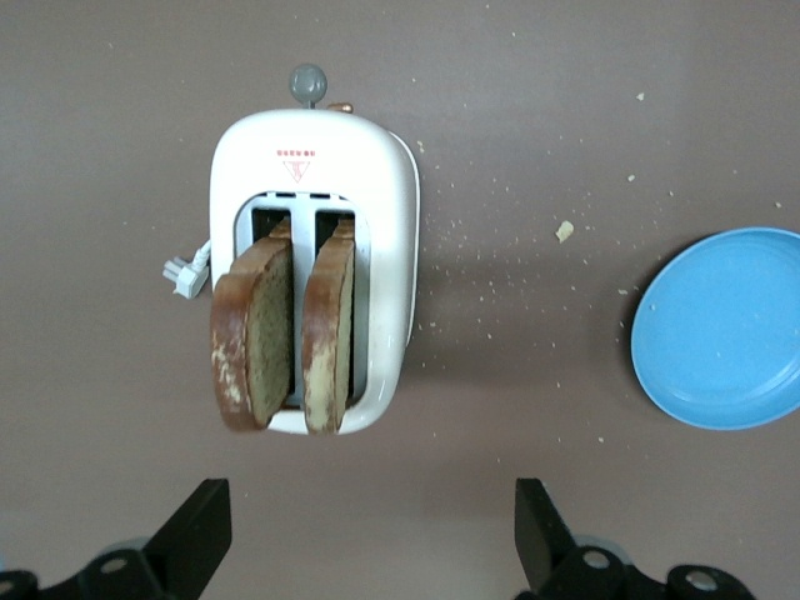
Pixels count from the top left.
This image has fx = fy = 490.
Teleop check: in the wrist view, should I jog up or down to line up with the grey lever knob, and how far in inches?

up: 7.4

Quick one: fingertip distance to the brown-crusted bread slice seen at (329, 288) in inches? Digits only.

4.5

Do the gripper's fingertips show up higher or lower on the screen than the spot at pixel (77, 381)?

Lower

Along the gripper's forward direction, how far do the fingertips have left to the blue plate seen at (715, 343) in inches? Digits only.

12.2

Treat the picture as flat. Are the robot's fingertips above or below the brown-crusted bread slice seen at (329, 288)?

Below

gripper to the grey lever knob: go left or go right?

left

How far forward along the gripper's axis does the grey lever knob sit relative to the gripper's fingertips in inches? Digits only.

6.0

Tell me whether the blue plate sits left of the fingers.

No

